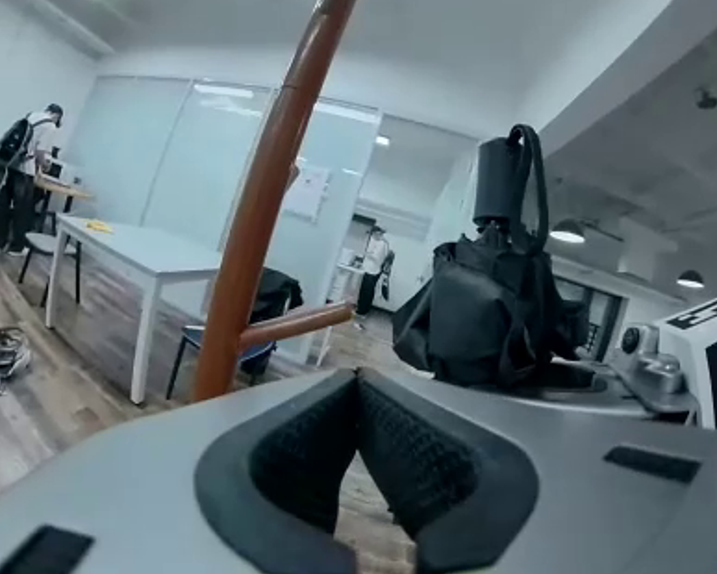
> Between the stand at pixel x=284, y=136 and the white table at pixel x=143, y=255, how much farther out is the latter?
Around 1.16 m deeper.
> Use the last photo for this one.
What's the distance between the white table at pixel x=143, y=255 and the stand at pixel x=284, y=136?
Around 1.64 m, point to point.
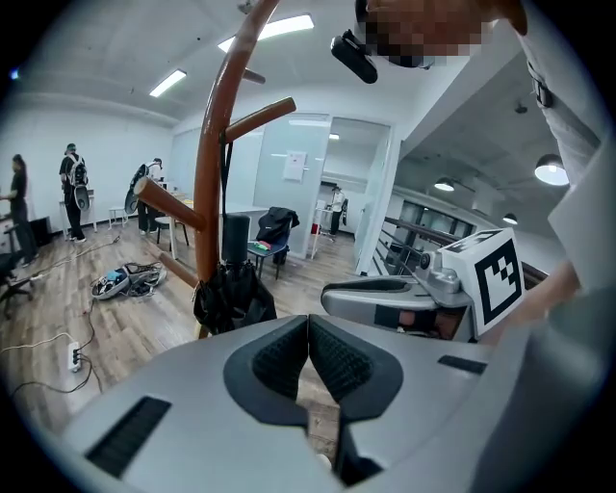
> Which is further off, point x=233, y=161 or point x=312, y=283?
My answer is point x=233, y=161.
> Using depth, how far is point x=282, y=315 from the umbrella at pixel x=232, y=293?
It's about 1.27 m.
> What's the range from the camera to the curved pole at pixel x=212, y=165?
0.15 m, roughly.
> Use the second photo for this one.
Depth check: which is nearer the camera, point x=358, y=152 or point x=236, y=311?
point x=236, y=311
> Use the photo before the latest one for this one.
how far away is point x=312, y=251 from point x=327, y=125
Estimated: 1.22 m.
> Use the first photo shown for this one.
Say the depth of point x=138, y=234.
About 1.77 m from the camera.
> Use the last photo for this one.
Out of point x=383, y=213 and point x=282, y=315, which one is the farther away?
point x=383, y=213
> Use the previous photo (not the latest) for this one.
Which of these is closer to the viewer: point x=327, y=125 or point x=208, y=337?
Point x=208, y=337, I think.
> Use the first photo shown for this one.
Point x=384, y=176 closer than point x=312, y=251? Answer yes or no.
No
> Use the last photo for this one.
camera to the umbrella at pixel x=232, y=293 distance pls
0.18 m or so.
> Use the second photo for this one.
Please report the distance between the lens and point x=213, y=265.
I'd say 0.18 m.
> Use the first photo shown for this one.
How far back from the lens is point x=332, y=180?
The depth is 2.42 m.
